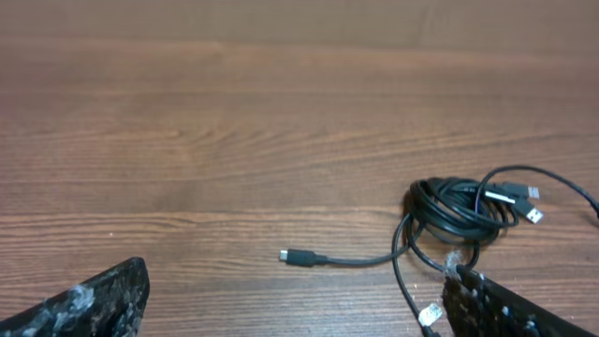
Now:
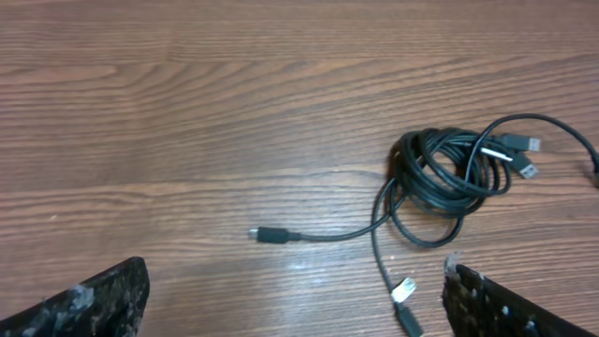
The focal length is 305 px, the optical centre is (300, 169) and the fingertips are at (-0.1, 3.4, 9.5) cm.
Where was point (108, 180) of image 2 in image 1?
[160, 208]
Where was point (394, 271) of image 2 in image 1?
[419, 299]
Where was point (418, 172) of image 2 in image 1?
[430, 205]
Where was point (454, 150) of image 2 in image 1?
[461, 196]
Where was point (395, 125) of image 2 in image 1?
[406, 179]
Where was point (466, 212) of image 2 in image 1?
[481, 242]
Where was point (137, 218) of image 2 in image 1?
[180, 239]
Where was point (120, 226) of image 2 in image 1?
[165, 244]
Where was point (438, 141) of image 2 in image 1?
[444, 185]
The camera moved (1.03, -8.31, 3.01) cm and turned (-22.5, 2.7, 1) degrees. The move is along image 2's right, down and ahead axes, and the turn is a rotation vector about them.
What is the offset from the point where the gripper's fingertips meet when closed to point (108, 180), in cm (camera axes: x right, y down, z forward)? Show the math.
Same point in image 1: (160, 208)
Lens distortion: small
Corrected for the turn = (160, 208) rotated by (22.5, -2.7, -1) degrees = (138, 88)
Disparity in y = 88 − 180 = -92 px
Pixels from centre = 88 − 169 = -81 px
Depth = (focal length × move down − pixels from centre × move ahead) / disparity = (305 × (-8.31) − (-81) × 3.01) / (-92) = (-2534.55 − (-243.81)) / (-92) = -2290.74 / (-92) = 24.9 cm
Right of the camera ≈ -15.9 cm
Down from the camera ≈ 0.9 cm
From the fingertips = (right, down, depth) − fingertips = (-15.9, 0.9, 24.9) − (-0.1, 3.4, 9.5) = (-15.8, -2.5, 15.4) cm
If I closed now, would that point be between the fingertips? no
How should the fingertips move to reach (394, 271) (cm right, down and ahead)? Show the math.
Same point in image 1: (419, 299)
Lens distortion: small
Corrected for the turn = (419, 299) rotated by (22.5, -2.7, -1) degrees = (395, 169)
Disparity in y = 169 − 271 = -102 px
Pixels from centre = 169 − 169 = 0 px
Depth = (focal length × move down − pixels from centre × move ahead) / disparity = (305 × (-8.31) − 0 × 3.01) / (-102) = (-2534.55 − 0) / (-102) = -2534.55 / (-102) = 24.8 cm
Right of the camera = (x − centre x) × depth / focal length = (394 − 300) × 24.8 / 305 = 7.6 cm
Down from the camera = (y − centre y) × depth / focal length = (271 − 169) × 24.8 / 305 = 8.3 cm
From the fingertips = (right, down, depth) − fingertips = (7.6, 8.3, 24.8) − (-0.1, 3.4, 9.5) = (7.7, 4.9, 15.3) cm
If I closed now, would that point be between the fingertips? no
